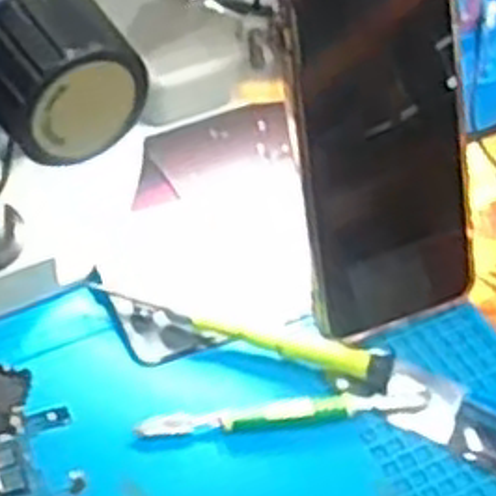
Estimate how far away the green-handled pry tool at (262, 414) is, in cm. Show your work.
Opposite edges: (135, 432), (423, 395)
Real size across the view ~ 11.7 cm
Apparent size = sqrt((423 - 135)**2 + (432 - 395)**2) = 290 px
Focal length ~ 1110 px
Distance from the camera = focal length * real size / apparent size = 1110 * 11.7 / 290 = 44.8 cm
